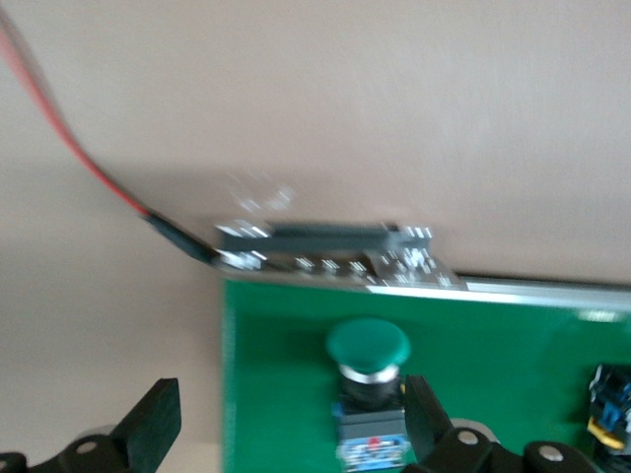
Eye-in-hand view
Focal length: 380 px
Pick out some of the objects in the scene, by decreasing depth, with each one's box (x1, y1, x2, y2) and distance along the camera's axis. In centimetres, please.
- red wire: [0, 21, 150, 216]; 23.3 cm
- green board: [223, 281, 631, 473]; 21.9 cm
- green push button: [326, 317, 410, 374]; 21.1 cm

